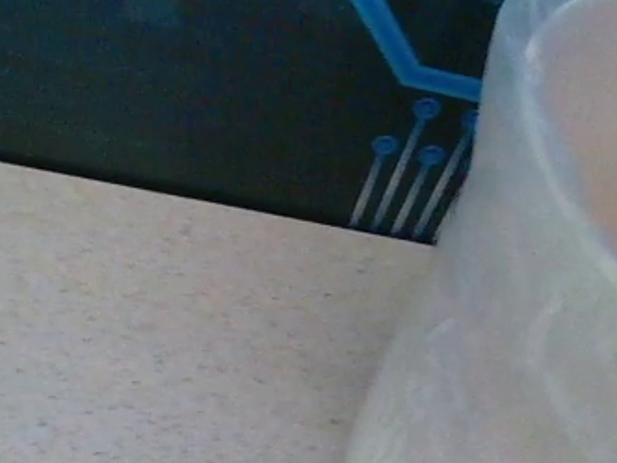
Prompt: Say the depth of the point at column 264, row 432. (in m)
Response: The point at column 264, row 432 sits 0.469 m from the camera.

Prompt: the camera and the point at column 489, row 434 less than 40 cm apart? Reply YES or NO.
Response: YES.

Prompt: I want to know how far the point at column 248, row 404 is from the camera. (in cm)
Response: Seen from the camera, the point at column 248, row 404 lies at a depth of 48.0 cm.

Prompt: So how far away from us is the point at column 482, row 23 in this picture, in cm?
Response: In camera coordinates, the point at column 482, row 23 has a depth of 48.9 cm.

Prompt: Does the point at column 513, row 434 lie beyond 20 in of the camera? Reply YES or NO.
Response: NO.

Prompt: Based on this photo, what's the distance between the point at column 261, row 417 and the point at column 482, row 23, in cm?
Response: The 3D distance between the point at column 261, row 417 and the point at column 482, row 23 comes to 29.4 cm.

